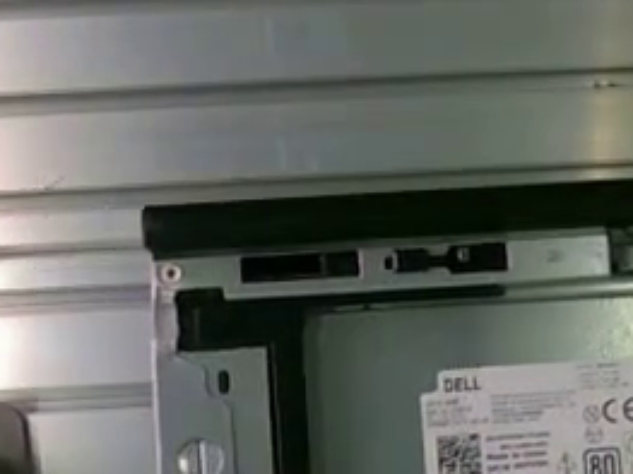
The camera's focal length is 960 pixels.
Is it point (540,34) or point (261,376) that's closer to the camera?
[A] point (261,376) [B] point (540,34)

A

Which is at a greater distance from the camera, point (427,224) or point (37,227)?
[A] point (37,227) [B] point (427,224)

A

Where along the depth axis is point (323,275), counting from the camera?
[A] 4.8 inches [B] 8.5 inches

B

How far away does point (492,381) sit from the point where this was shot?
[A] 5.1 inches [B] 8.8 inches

B

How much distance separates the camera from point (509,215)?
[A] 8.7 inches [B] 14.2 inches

A

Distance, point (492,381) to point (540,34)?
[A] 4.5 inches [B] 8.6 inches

B

